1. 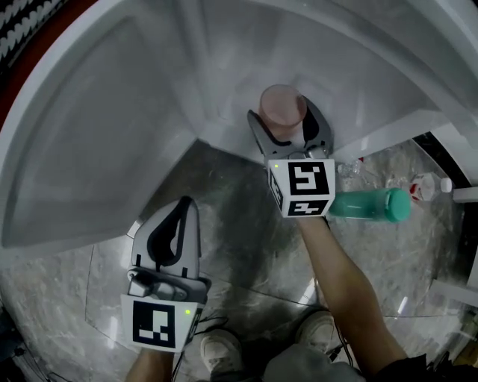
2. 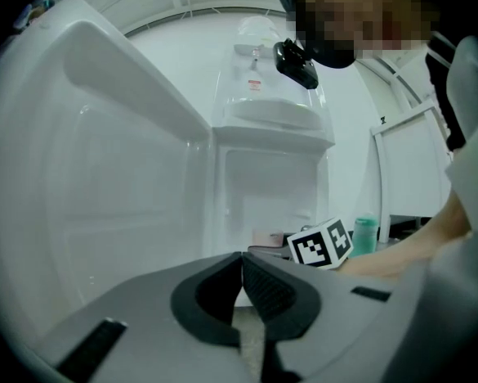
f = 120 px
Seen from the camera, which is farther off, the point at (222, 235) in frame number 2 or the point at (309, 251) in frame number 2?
Of the point at (222, 235) in frame number 2 and the point at (309, 251) in frame number 2, the more remote from the camera is the point at (222, 235) in frame number 2.

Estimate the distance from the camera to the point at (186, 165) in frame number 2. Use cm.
From where the picture was taken, the point at (186, 165) in frame number 2 is about 20 centimeters away.

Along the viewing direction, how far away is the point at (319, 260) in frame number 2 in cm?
The point at (319, 260) in frame number 2 sits 16 centimeters from the camera.

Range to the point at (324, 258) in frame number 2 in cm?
The distance between the camera and the point at (324, 258) in frame number 2 comes out to 15 centimeters.

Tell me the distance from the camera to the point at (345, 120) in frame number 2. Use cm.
The point at (345, 120) in frame number 2 lies at roughly 56 centimeters from the camera.

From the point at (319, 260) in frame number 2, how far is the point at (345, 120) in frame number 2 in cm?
The vector from the point at (319, 260) in frame number 2 to the point at (345, 120) in frame number 2 has a length of 88 centimeters.

